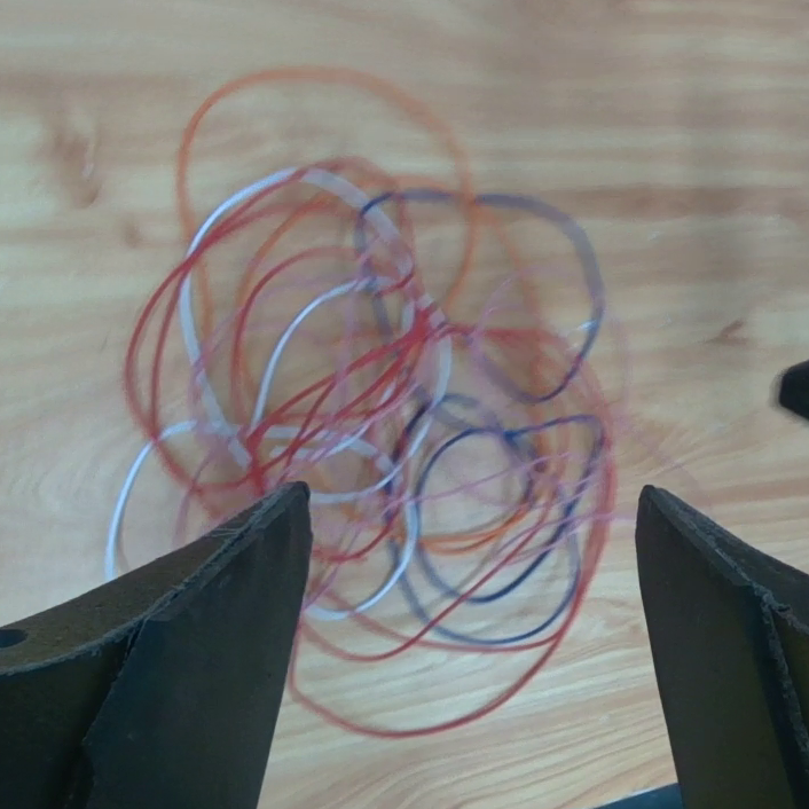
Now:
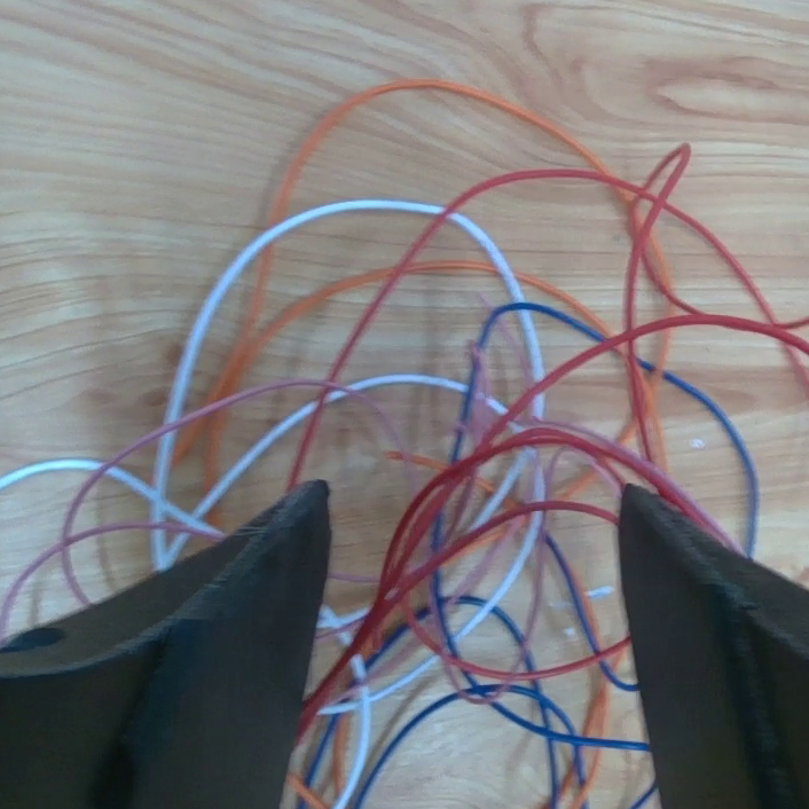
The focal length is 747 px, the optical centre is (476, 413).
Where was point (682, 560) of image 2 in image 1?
on the gripper
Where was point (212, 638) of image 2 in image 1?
on the gripper
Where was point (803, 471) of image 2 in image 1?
[730, 257]
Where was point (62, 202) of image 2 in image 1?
[267, 85]
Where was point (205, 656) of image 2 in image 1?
on the gripper
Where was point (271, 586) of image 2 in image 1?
on the gripper
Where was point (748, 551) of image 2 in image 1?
[691, 307]
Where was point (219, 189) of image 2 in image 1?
[350, 76]
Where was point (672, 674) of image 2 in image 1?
on the gripper
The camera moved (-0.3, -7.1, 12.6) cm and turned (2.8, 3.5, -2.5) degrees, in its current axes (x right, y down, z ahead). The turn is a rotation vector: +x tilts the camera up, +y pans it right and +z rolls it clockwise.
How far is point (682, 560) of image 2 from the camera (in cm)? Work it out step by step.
In image 1: it moves with the camera, so can't triangulate
Depth: about 10.5 cm
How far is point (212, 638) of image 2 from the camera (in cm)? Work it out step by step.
In image 1: it moves with the camera, so can't triangulate
Depth: about 8.3 cm
